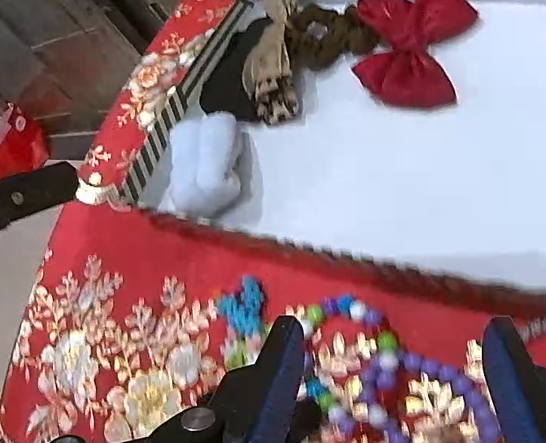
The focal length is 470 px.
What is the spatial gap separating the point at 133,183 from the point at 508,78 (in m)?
0.274

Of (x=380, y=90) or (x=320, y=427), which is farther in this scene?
(x=380, y=90)

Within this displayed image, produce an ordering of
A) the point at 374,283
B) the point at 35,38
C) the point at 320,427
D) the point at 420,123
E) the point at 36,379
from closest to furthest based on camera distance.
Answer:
the point at 320,427
the point at 374,283
the point at 420,123
the point at 36,379
the point at 35,38

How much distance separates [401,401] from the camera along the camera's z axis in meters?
0.212

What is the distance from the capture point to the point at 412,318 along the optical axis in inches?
8.95

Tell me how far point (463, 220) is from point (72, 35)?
152.2cm

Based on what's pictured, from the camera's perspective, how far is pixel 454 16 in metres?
0.285

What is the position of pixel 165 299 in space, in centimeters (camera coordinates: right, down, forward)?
(-7.7, 5.4, 31.8)

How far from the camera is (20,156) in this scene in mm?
2238

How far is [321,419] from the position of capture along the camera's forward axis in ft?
0.742

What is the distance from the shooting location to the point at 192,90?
37.2 cm

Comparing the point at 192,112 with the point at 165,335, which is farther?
the point at 192,112

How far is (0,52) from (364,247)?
2.128m

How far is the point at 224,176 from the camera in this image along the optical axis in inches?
11.23

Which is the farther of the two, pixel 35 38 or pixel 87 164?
pixel 35 38

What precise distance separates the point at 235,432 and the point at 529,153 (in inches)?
8.86

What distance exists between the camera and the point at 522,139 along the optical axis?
0.770 ft

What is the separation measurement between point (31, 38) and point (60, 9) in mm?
372

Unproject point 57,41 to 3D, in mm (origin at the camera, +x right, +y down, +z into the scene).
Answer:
(-808, -614, 1457)

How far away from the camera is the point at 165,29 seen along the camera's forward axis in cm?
48.0

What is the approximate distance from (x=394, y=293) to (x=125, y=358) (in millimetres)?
198

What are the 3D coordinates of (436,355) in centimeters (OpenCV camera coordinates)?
(7.8, 6.7, 21.3)

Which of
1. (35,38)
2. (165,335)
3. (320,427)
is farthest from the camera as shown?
(35,38)
